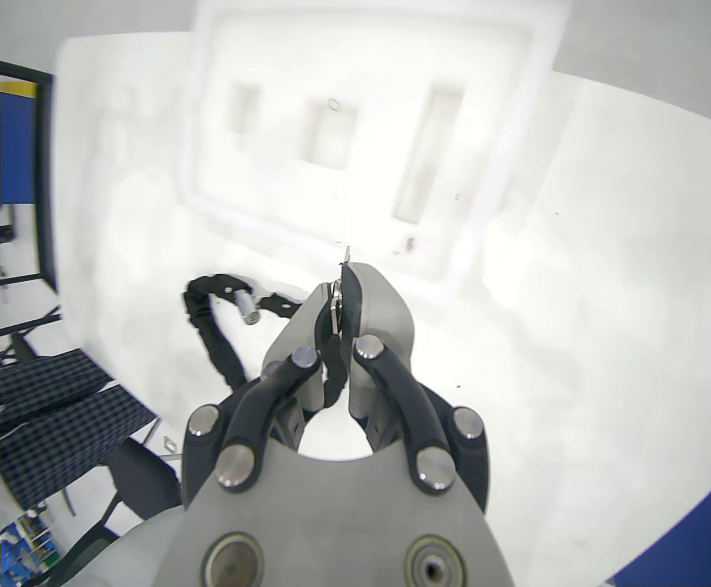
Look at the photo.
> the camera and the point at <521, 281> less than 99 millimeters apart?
no
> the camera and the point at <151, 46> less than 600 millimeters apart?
yes
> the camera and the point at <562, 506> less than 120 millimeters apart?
no
